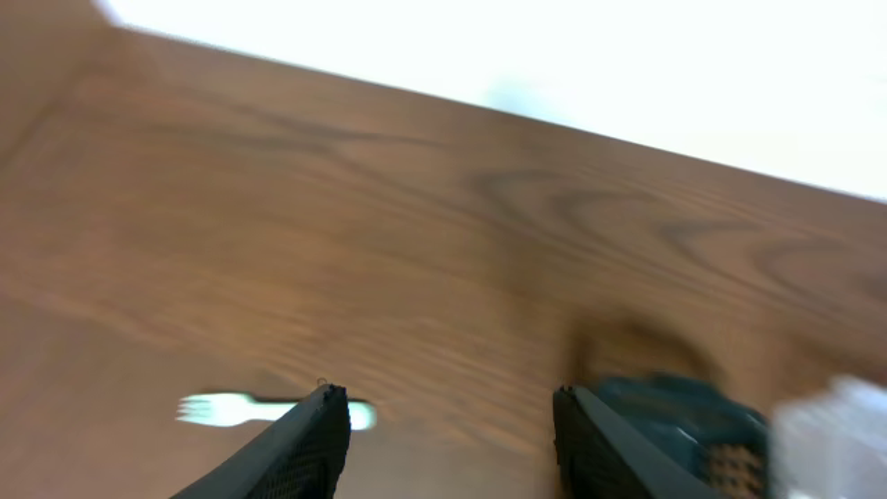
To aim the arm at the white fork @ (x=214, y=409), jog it 8.0 inches to the left and 8.8 inches down.
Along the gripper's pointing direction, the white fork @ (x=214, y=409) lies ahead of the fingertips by 8.6 inches.
